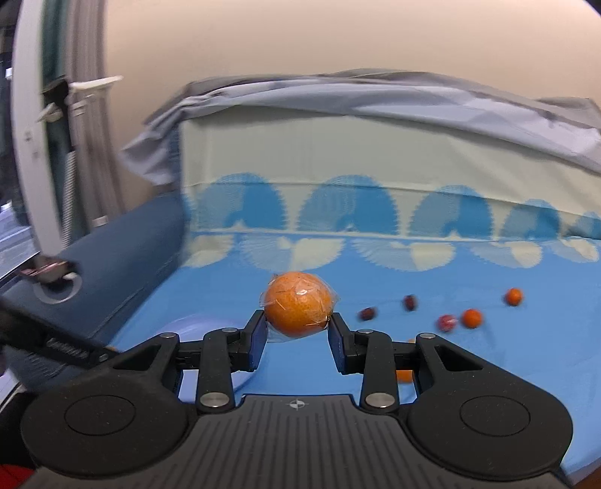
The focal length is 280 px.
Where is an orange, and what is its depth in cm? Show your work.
Pixel: (297, 301)
Edge pixels: (283, 332), (312, 274)
Apparent span = sqrt((312 - 283)^2 + (332 - 274)^2) = 65 px
Real span: about 3.4 cm
Depth = focal length * real span / apparent span = 280 * 3.4 / 65 = 14.6 cm
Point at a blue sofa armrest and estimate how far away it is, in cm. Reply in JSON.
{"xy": [126, 258], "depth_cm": 52.0}
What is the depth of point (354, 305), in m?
0.52
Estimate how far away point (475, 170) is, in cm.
64.5
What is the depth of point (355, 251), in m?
0.70
